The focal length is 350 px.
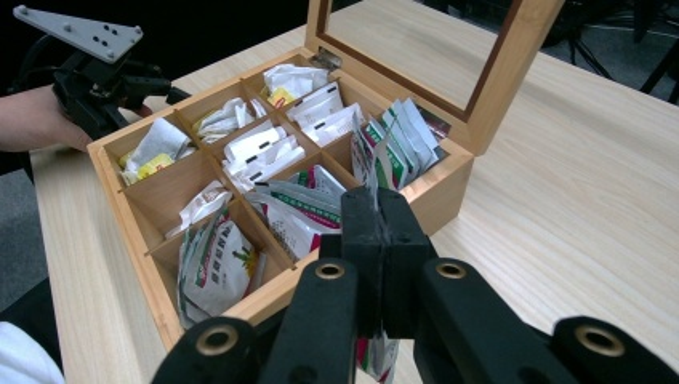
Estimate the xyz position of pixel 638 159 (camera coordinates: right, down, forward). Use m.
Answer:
(0.285, -0.031, 0.329)

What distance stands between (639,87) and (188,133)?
1742 millimetres

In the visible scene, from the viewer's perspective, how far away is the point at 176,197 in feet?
0.968

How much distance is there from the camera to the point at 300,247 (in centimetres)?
23.9

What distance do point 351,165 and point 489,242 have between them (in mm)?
131

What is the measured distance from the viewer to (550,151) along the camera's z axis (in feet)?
1.135

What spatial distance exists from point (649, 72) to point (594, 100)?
148.3 centimetres

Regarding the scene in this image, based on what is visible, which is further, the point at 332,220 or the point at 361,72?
the point at 361,72

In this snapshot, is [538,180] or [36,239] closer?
[538,180]

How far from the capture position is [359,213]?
0.303ft

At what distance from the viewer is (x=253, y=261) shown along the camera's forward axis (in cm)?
26.4

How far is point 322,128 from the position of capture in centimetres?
30.3

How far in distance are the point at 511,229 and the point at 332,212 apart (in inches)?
6.45

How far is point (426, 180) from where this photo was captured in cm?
24.0

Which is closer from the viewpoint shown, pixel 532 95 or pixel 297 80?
pixel 297 80

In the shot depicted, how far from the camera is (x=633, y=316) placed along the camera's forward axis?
24.1cm

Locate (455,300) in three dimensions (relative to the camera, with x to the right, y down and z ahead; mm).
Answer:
(21, 19, 62)

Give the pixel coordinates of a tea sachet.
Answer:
(365, 172)
